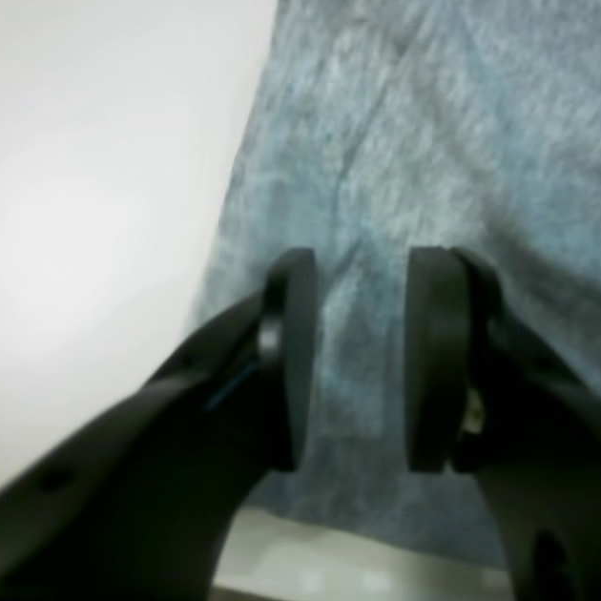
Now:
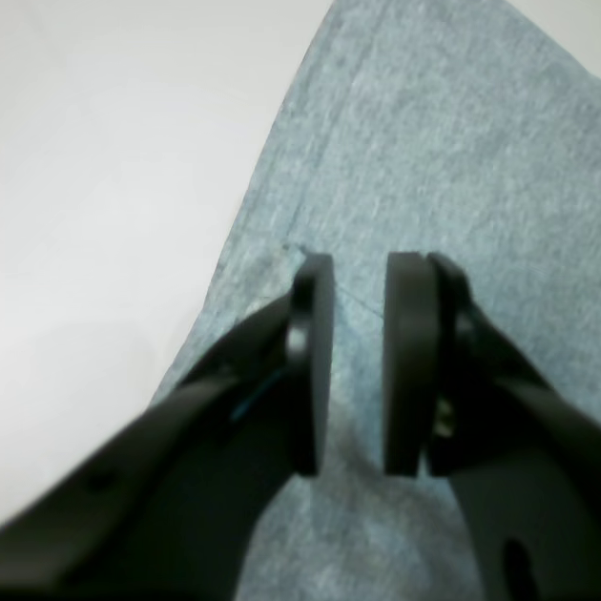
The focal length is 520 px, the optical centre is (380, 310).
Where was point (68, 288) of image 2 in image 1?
out of view
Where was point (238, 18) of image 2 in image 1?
out of view
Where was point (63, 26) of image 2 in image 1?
out of view
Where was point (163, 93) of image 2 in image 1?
out of view
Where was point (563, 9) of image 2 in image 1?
out of view
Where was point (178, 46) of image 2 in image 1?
out of view
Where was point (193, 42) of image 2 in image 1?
out of view
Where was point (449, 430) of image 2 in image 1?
on the gripper
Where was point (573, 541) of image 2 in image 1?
on the gripper
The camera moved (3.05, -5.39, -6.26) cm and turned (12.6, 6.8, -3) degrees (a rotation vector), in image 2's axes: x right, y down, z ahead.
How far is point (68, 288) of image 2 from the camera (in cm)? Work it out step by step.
Match in image 1: out of view, so can't triangulate
Depth ~ 21.7 cm
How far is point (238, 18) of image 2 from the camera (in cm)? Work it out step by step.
Match in image 1: out of view, so can't triangulate
Depth ~ 25.1 cm
